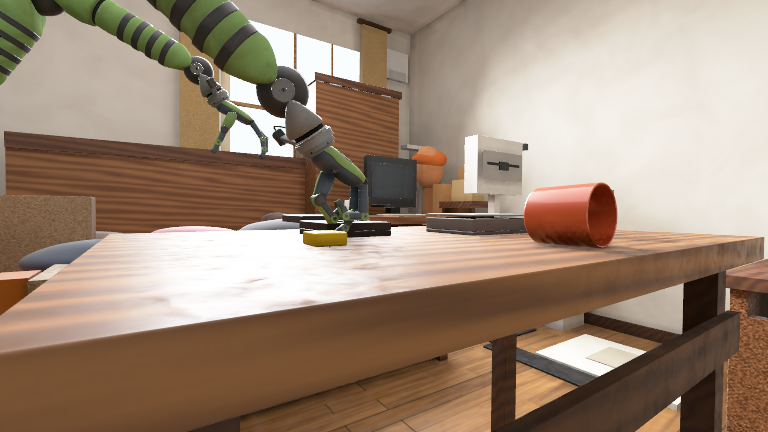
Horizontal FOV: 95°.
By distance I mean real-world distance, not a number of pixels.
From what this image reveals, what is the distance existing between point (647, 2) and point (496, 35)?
1.239 metres

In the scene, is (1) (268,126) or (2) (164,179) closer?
(2) (164,179)

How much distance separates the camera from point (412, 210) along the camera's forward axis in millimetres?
4378

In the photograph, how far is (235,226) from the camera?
9.833ft

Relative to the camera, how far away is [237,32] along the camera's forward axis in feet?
1.560

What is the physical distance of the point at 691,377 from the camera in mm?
570

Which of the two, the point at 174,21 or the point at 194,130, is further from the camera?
the point at 194,130

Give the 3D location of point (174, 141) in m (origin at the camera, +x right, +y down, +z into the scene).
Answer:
(-1.785, -0.635, 3.030)

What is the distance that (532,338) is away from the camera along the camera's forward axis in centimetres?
231.9

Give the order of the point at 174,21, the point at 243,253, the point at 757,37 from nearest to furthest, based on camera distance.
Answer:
1. the point at 243,253
2. the point at 174,21
3. the point at 757,37

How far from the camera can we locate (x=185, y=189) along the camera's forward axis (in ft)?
9.141

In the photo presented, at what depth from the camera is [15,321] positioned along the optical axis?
0.542 feet

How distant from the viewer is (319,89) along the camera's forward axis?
10.253 feet

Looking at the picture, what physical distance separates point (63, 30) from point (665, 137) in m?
4.251

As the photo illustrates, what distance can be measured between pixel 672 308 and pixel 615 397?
2.383 m

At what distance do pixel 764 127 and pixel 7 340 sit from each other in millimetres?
2832

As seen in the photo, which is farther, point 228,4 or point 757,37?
point 757,37

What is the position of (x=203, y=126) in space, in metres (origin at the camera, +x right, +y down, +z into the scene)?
(-1.536, -0.762, 3.026)

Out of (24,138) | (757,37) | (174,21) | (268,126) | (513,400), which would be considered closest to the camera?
(174,21)

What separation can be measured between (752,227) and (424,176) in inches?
89.42

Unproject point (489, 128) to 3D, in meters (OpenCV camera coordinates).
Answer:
(1.007, -0.835, 3.395)

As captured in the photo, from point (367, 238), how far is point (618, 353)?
2034mm

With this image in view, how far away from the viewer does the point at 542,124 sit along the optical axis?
2.942 meters
